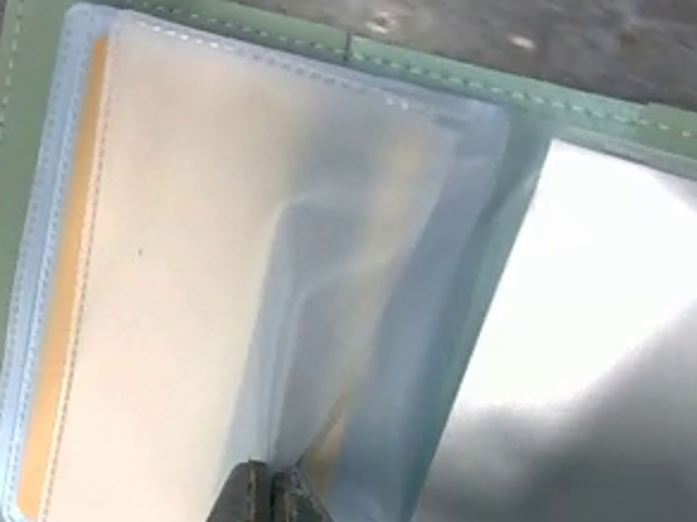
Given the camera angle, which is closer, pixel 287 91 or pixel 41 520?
pixel 287 91

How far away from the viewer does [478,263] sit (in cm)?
14.3

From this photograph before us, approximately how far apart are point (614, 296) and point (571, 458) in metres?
0.03

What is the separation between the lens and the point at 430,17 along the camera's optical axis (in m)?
0.15

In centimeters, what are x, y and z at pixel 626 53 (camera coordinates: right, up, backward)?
(3.9, 2.9, -13.9)

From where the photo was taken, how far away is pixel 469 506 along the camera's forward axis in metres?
0.14

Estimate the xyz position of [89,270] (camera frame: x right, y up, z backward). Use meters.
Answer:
(-0.045, -0.002, -0.160)

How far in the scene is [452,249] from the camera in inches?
5.65

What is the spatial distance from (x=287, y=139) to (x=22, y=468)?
80 mm

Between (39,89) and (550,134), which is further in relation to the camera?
(39,89)

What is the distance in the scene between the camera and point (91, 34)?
15.7 cm

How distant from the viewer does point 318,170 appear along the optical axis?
147 millimetres

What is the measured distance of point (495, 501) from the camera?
0.473 ft

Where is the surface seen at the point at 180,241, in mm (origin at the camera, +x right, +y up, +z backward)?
(-28, 3, -154)

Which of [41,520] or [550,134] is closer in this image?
[550,134]

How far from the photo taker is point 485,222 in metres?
0.14

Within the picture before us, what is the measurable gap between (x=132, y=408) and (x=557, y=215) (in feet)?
0.26

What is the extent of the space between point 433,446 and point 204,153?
59mm

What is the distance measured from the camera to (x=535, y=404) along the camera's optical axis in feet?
0.47

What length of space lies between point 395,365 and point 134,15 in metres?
0.07

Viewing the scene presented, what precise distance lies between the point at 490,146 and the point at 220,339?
5.2 cm
